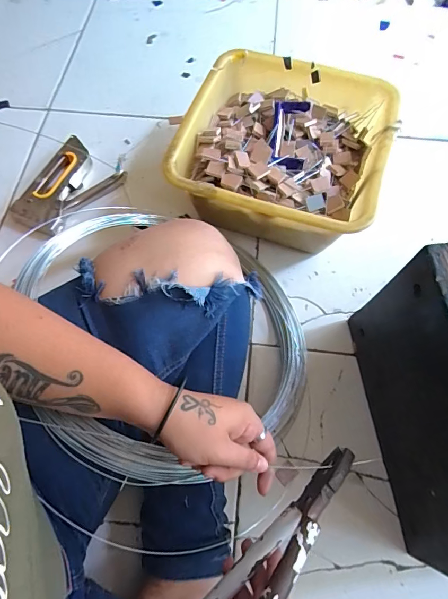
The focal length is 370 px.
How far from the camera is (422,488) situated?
377mm

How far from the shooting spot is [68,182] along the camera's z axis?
0.590 m

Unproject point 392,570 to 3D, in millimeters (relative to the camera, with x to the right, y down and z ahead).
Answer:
(185, 298, 418)

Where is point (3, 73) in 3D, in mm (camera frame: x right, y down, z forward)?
(-430, -441, 721)

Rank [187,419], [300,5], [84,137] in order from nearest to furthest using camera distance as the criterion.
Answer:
[187,419]
[84,137]
[300,5]

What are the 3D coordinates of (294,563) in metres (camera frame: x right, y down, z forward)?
(0.051, 0.192, 0.275)

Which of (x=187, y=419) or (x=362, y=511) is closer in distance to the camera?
(x=187, y=419)

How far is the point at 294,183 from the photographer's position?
502mm

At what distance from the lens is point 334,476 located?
1.057ft

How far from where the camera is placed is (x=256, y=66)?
1.866ft

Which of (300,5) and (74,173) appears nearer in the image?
(74,173)

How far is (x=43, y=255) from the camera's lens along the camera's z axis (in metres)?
0.401

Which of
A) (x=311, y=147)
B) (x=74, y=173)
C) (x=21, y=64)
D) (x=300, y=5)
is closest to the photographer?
(x=311, y=147)

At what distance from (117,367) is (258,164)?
0.333m

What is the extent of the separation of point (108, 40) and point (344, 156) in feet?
1.895

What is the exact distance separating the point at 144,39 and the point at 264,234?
1.777ft

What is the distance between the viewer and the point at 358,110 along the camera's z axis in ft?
1.855

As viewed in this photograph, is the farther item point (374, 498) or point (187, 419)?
point (374, 498)

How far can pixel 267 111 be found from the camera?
22.42 inches

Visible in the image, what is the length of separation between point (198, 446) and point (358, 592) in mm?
286

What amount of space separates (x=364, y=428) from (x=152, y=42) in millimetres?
819

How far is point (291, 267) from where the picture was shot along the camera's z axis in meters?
0.561

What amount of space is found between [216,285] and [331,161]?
0.291 meters
